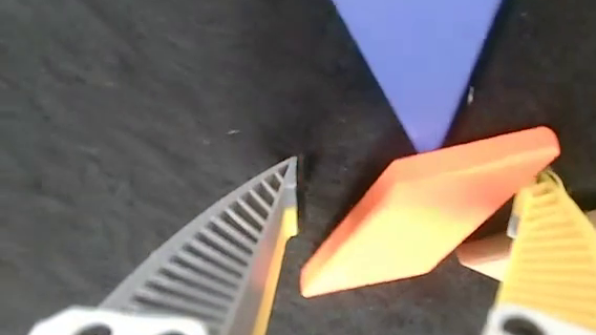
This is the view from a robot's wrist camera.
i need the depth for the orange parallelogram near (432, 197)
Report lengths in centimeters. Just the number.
11
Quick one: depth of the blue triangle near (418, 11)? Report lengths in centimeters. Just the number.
10
